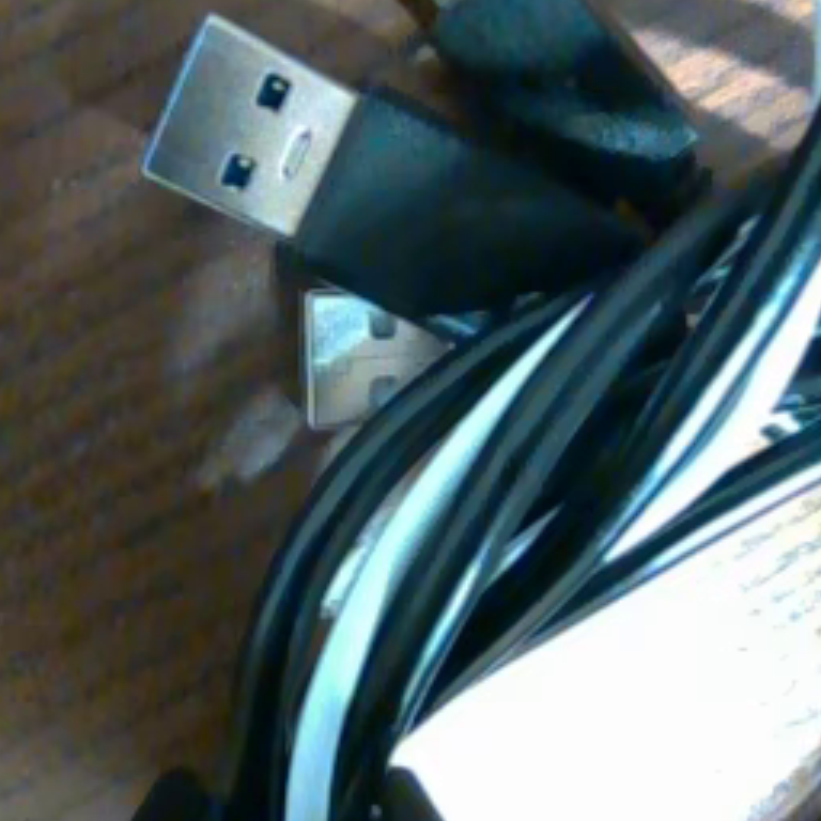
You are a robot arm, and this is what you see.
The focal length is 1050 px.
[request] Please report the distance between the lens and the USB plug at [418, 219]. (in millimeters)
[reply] 84 millimeters.
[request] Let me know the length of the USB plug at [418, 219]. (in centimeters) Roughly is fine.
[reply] 4 centimeters.
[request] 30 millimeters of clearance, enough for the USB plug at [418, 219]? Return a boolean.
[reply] True
